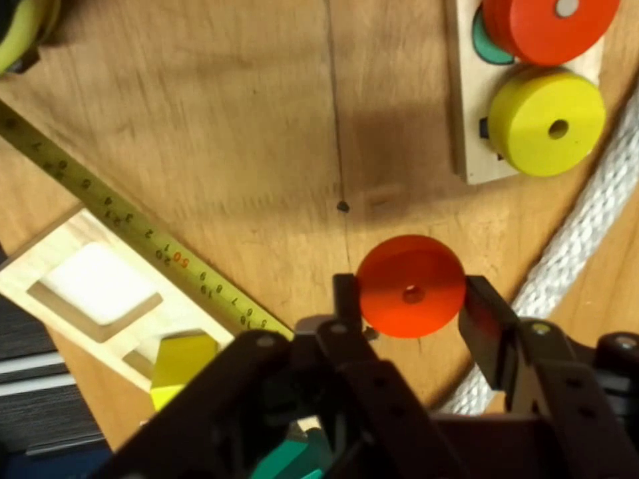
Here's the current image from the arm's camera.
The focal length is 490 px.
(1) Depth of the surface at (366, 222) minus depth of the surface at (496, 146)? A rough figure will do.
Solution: 36 millimetres.
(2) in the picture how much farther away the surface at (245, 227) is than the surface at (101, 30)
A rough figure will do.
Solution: 47 millimetres.
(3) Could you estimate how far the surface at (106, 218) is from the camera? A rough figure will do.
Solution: 182 millimetres.
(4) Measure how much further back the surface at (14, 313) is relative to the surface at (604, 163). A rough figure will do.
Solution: 985 millimetres.
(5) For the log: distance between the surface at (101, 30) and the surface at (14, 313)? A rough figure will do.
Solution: 1256 millimetres.
